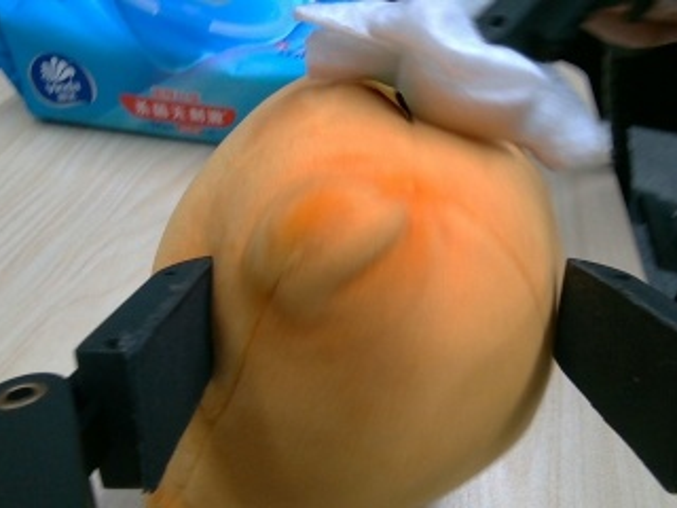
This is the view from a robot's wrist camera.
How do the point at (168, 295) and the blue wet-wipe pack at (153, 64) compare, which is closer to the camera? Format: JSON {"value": "point at (168, 295)"}
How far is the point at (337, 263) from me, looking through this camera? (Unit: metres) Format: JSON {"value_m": 0.07}
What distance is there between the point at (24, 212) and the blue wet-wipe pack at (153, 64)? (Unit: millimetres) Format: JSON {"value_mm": 95}
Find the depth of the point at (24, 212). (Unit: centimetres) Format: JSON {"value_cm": 22}
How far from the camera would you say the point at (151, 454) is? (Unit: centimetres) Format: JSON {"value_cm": 7}
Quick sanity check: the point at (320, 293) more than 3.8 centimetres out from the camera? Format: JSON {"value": true}
